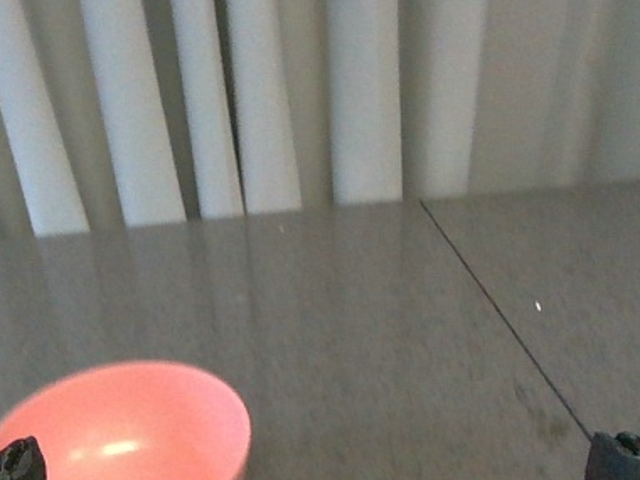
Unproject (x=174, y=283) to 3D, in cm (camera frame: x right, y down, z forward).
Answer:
(-13.0, 3.9, 58.8)

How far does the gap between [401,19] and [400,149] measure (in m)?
0.129

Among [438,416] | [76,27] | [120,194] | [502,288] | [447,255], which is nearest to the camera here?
[438,416]

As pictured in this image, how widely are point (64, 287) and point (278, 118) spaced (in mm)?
274

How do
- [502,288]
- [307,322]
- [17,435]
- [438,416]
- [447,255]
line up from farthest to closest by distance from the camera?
[447,255] > [502,288] > [307,322] > [438,416] > [17,435]

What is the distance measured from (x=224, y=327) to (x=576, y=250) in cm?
32.1

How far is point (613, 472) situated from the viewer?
0.093m

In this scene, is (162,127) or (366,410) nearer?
(366,410)

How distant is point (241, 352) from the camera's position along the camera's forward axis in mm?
485

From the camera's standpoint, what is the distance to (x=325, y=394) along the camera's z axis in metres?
0.436

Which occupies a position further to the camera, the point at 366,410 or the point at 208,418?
the point at 366,410

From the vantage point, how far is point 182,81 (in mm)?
680

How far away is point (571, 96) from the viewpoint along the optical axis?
762mm

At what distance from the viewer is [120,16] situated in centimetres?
63.4

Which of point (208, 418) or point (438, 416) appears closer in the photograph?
point (208, 418)

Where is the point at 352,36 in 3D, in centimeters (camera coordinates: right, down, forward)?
(3.0, -19.6, 67.8)

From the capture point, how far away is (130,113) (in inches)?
26.58

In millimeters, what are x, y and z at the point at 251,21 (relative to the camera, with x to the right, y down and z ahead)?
(-66, -206, 651)

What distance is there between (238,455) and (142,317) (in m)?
0.263

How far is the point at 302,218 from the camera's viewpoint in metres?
0.712

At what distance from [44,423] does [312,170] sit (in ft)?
1.515

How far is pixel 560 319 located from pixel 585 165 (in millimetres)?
345

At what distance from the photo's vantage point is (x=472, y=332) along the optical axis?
1.642 feet
